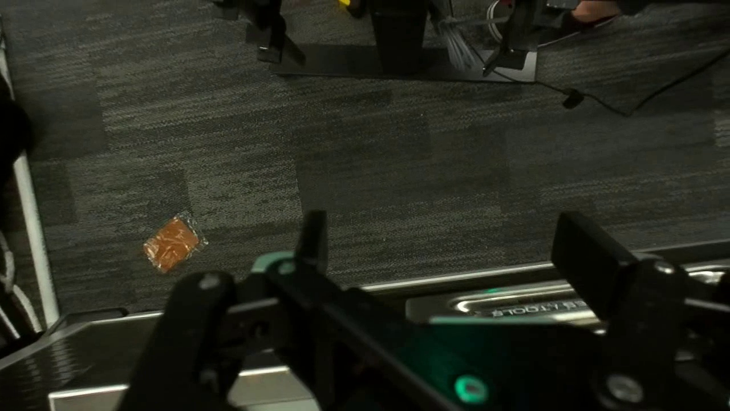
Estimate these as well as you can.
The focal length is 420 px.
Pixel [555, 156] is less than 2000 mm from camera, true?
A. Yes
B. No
A

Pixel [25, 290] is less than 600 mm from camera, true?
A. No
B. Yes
A

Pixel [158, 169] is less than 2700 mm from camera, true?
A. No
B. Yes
B

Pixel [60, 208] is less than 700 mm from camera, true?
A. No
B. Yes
A

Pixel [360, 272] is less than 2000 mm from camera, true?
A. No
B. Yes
B

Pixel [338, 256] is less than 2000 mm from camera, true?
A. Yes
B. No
A

